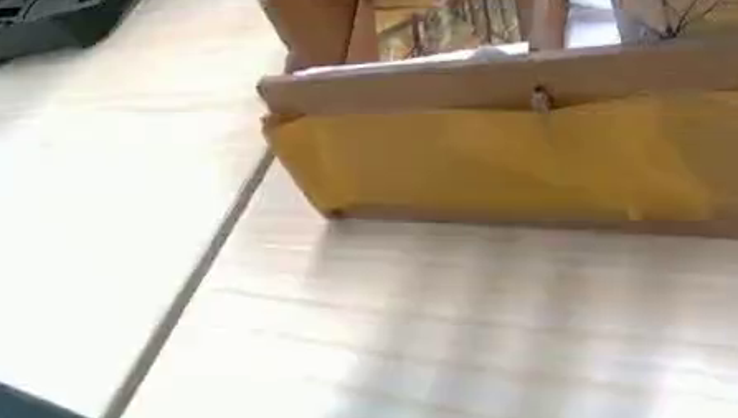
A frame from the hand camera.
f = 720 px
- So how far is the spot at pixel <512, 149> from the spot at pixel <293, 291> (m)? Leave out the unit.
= 0.102
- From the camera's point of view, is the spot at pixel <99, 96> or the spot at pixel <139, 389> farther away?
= spot at pixel <99, 96>
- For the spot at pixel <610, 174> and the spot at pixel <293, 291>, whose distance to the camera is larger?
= spot at pixel <293, 291>
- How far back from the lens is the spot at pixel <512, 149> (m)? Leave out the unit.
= 0.209
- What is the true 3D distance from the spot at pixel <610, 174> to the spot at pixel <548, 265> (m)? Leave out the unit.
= 0.038
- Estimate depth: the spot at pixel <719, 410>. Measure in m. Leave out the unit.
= 0.176
